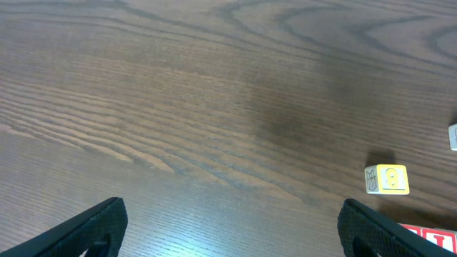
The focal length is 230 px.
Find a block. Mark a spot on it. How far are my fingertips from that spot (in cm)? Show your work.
Where the fingertips would meet: pixel (228, 210), depth ≈ 9.5 cm
Block: pixel (386, 175), depth ≈ 24.1 cm
Ahead = object depth - fingertip depth = 24.1 - 9.5 = 14.6 cm
Right of the fingertips ≈ 16.5 cm
Down from the fingertips ≈ 1.6 cm
Straight-line distance = √(ahead² + right² + down²) = √(14.6² + 16.5² + 1.6²) = 22.1 cm
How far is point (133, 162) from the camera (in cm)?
30.6
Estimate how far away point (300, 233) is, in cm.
26.3
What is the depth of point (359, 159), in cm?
27.8
